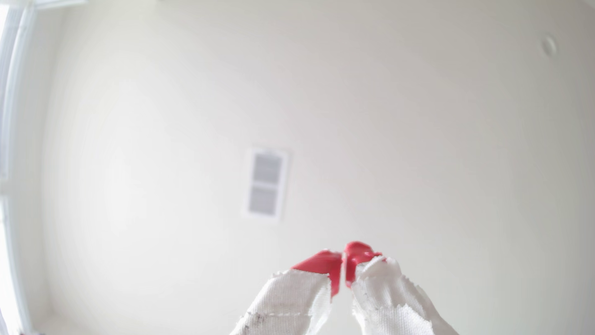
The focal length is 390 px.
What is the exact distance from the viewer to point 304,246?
1.16 m
